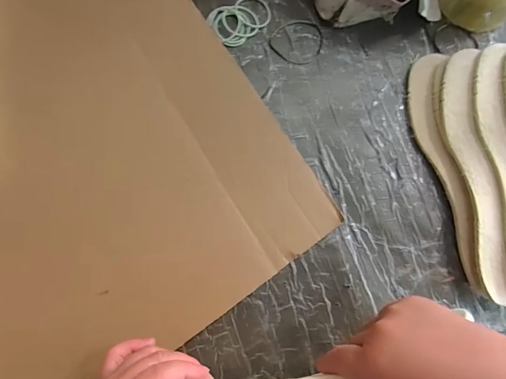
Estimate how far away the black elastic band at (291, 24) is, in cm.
38.1
